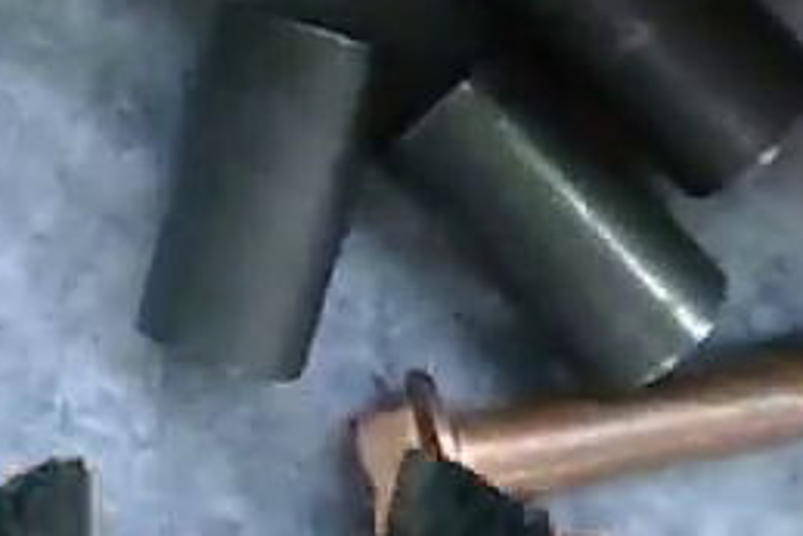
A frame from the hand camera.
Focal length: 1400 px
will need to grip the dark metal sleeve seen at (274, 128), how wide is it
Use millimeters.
17 millimeters.
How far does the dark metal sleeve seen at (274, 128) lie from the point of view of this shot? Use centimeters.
13.0 centimeters.
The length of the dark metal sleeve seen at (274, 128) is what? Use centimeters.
3.3 centimeters.
